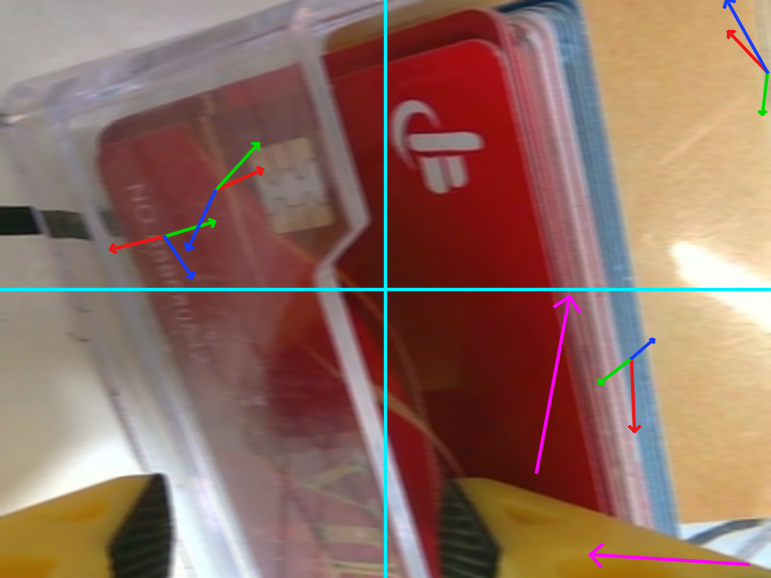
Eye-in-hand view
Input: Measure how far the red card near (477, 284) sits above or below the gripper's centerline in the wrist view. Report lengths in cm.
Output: up by 4
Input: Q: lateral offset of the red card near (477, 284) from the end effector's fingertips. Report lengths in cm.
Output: right by 2
